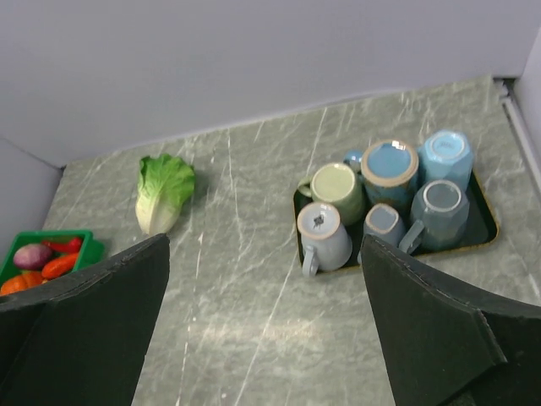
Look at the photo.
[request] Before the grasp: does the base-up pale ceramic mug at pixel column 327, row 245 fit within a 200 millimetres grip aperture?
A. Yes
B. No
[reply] A
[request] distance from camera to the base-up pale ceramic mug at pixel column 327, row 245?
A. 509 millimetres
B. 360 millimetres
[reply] A
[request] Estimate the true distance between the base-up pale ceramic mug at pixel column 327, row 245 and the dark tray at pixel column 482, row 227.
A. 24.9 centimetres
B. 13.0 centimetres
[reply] A
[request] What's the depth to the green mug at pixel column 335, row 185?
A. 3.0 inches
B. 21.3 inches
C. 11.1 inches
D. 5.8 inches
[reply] B
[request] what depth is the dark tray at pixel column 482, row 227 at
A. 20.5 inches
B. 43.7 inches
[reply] A
